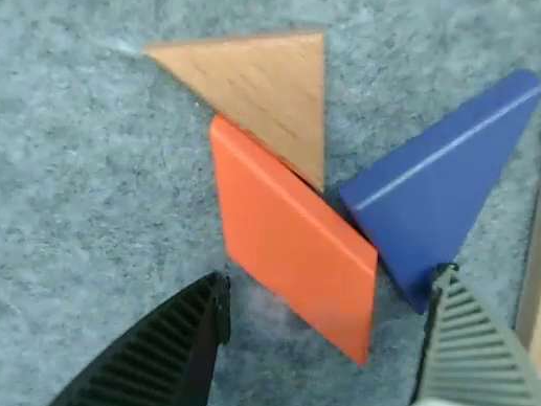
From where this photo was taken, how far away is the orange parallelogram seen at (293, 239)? ~4.1 inches
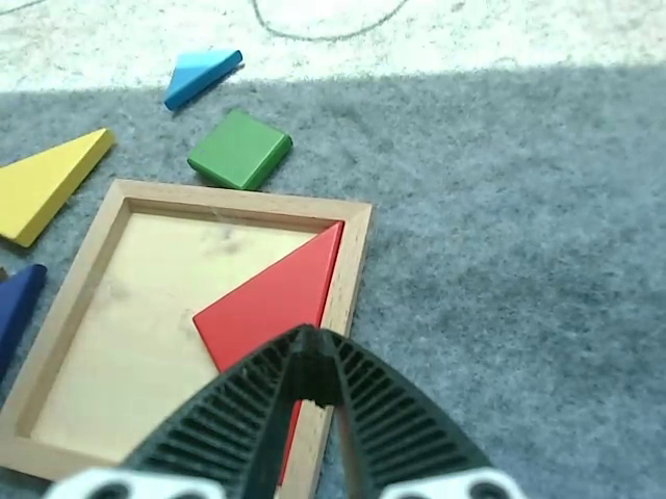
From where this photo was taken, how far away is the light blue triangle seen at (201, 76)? ~9.4 inches
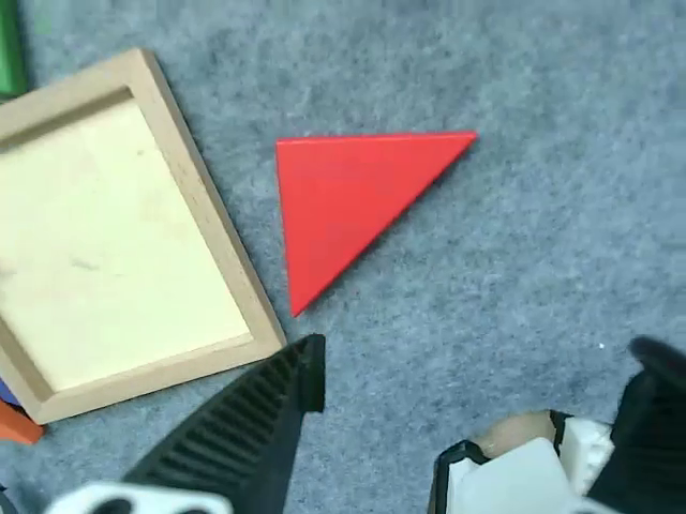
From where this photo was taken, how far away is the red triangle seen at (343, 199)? ~6.6 inches
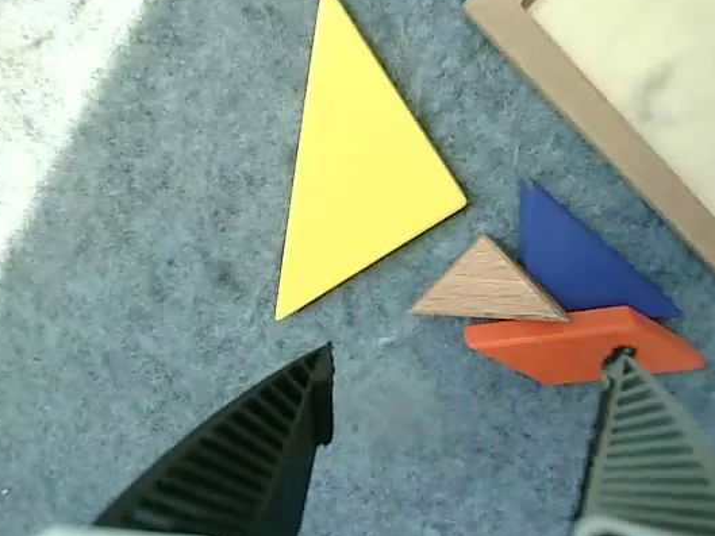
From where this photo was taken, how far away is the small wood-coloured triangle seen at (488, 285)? ~6.9 inches
